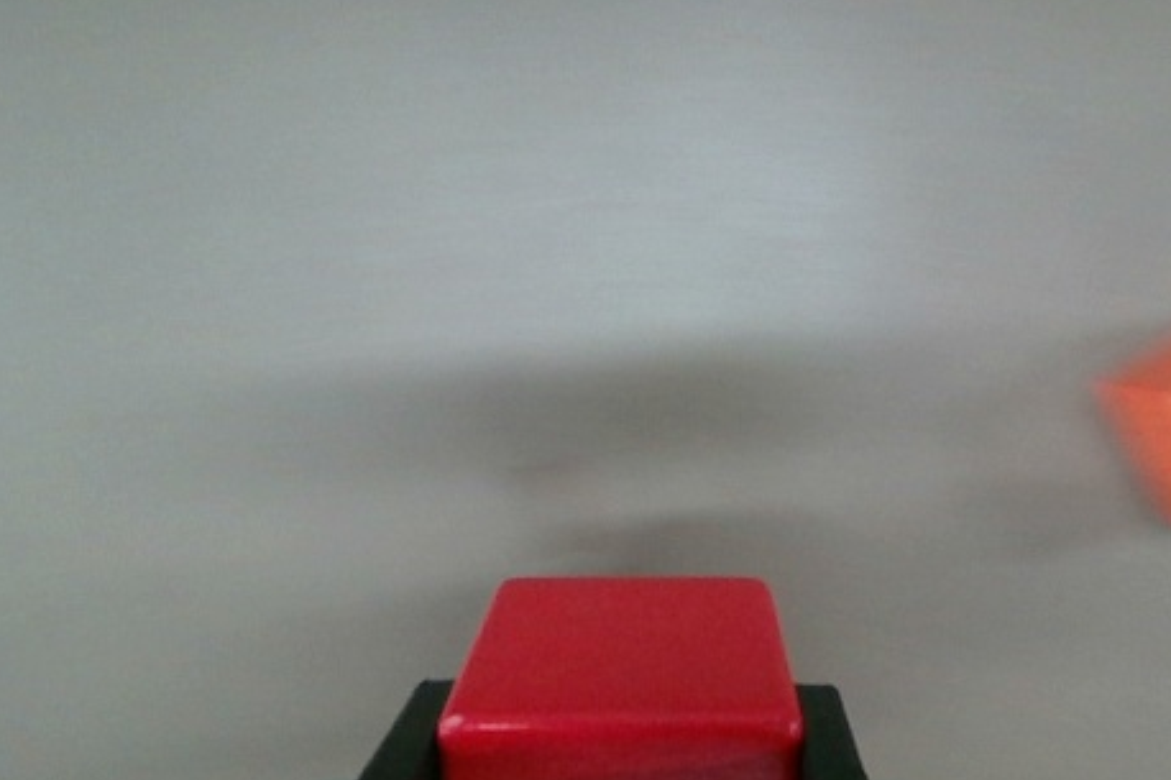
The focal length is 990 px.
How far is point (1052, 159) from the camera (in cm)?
28.1
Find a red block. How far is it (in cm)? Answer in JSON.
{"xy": [620, 722], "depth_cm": 13.3}
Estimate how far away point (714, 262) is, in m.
0.28
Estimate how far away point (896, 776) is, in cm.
29.0
